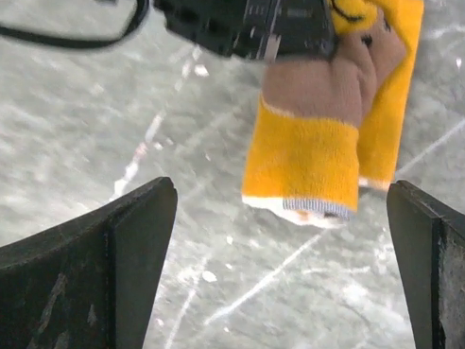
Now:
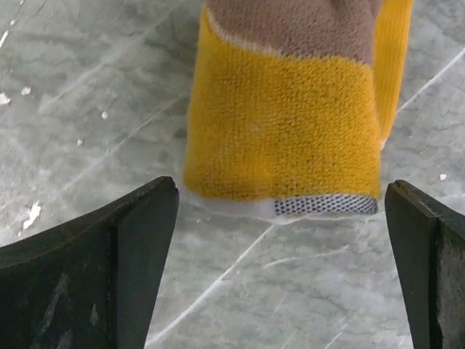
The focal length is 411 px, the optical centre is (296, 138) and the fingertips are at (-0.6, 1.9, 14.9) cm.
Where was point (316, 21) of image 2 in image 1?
[318, 98]
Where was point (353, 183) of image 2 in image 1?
[331, 196]
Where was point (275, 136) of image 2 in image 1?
[286, 162]
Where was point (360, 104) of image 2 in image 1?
[340, 146]
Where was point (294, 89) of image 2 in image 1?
[298, 136]
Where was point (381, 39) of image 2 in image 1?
[386, 111]
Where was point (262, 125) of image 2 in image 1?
[279, 155]
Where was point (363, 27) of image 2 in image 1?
[350, 101]
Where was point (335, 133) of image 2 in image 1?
[321, 163]
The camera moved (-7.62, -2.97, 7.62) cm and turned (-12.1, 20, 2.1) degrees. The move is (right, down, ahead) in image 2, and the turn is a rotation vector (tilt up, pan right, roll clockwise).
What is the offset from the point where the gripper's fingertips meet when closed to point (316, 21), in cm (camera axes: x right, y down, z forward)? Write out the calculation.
Same point in image 1: (318, 98)
Lens distortion: small
Without the rotation = (318, 98) rotated by (12.1, -20, -2.1) degrees = (164, 4)
Parallax in x = 164 - 316 = -152 px
Pixels from centre = 164 - 296 = -132 px
Depth = (focal length * move right - pixels from centre * move ahead) / parallax = (411 * (-7.62) - (-132) * 7.62) / (-152) = (-3131.82 - (-1005.84)) / (-152) = -2125.98 / (-152) = 14.0 cm
Right of the camera = (x - centre x) * depth / focal length = (316 - 296) * 14.0 / 411 = 0.7 cm
Down from the camera = (y - centre y) * depth / focal length = (21 - 138) * 14.0 / 411 = -4.0 cm
From the fingertips = (right, down, depth) - fingertips = (0.7, -4.0, 14.0) - (-0.6, 1.9, 14.9) = (1.3, -5.9, -0.9) cm
Between the fingers? no
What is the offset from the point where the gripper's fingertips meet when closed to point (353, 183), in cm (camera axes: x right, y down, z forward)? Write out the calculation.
Same point in image 1: (331, 196)
Lens distortion: small
Without the rotation = (331, 196) rotated by (12.1, -20, -2.1) degrees = (185, 110)
Parallax in x = 185 - 353 = -168 px
Pixels from centre = 185 - 296 = -111 px
Depth = (focal length * move right - pixels from centre * move ahead) / parallax = (411 * (-7.62) - (-111) * 7.62) / (-168) = (-3131.82 - (-845.82)) / (-168) = -2286 / (-168) = 13.6 cm
Right of the camera = (x - centre x) * depth / focal length = (353 - 296) * 13.6 / 411 = 1.9 cm
Down from the camera = (y - centre y) * depth / focal length = (183 - 138) * 13.6 / 411 = 1.5 cm
From the fingertips = (right, down, depth) - fingertips = (1.9, 1.5, 13.6) - (-0.6, 1.9, 14.9) = (2.5, -0.4, -1.3) cm
Between the fingers? maybe
